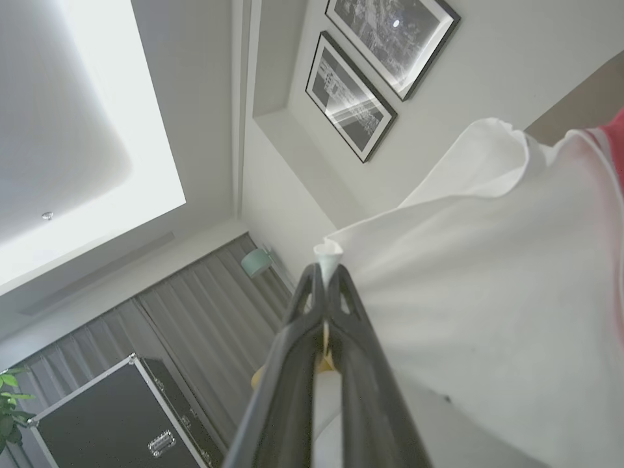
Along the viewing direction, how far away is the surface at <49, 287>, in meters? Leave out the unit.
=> 2.82
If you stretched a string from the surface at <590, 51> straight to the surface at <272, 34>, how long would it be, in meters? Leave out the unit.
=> 1.47
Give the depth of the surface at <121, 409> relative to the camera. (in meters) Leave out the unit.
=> 2.03
